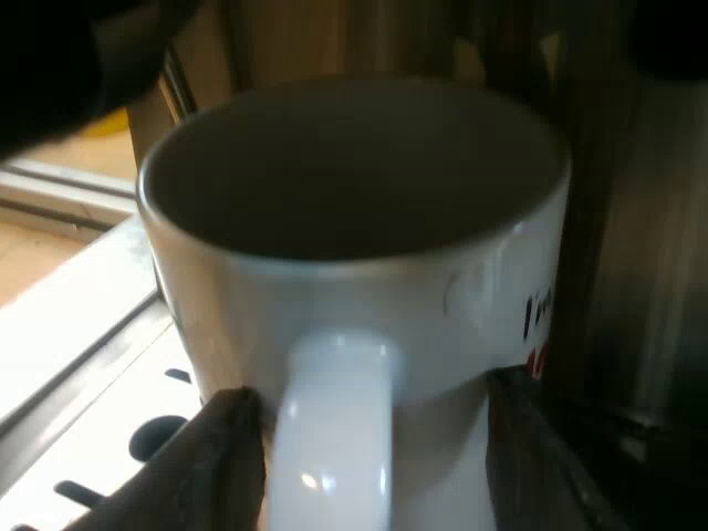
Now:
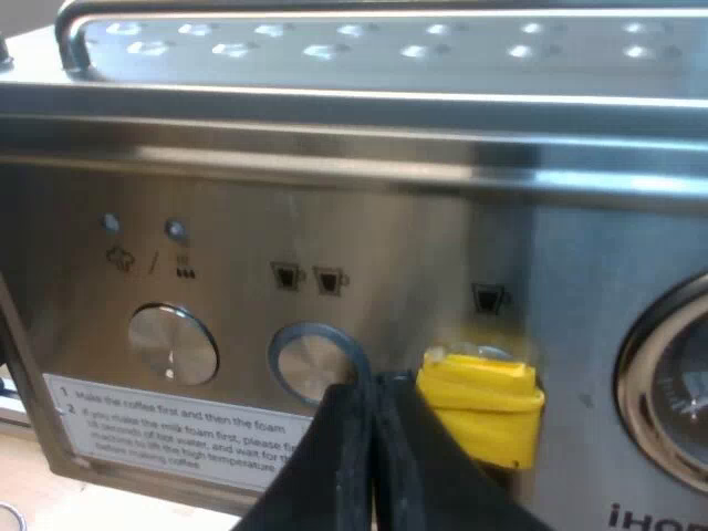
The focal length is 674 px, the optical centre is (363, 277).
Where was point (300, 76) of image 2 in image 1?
out of view
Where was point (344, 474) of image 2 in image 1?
on the gripper
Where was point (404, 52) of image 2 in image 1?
out of view
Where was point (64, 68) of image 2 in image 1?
out of view
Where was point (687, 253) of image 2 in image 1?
out of view
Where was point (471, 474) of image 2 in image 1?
on the gripper
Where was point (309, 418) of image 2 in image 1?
out of view
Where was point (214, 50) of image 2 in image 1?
out of view
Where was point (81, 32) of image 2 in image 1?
out of view
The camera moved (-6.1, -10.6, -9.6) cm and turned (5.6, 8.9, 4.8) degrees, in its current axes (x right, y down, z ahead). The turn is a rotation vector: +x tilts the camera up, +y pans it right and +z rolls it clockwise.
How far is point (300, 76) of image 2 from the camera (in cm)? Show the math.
In image 1: out of view, so can't triangulate
Depth ≈ 10.9 cm
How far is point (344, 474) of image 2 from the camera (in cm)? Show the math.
In image 1: it moves with the camera, so can't triangulate
Depth ≈ 8.5 cm
